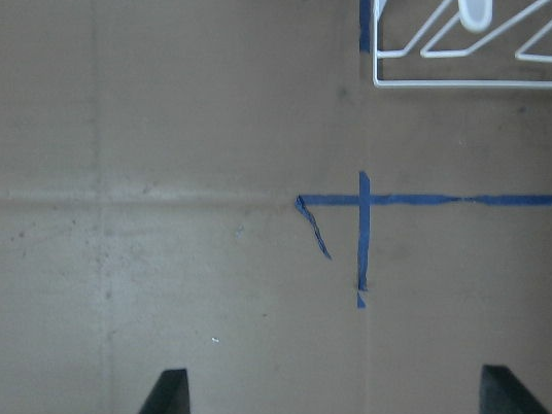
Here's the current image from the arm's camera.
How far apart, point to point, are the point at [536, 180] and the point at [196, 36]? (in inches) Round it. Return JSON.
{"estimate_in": 14}
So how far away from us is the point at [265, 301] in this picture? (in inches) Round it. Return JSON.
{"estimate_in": 18}
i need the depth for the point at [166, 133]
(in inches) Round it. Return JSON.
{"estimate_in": 18}
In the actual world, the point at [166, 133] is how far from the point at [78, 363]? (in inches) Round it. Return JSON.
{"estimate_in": 9}
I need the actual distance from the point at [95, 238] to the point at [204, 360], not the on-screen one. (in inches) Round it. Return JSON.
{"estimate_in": 6}
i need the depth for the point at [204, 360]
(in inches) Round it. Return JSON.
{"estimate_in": 18}
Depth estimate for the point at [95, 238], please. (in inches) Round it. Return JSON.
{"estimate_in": 18}
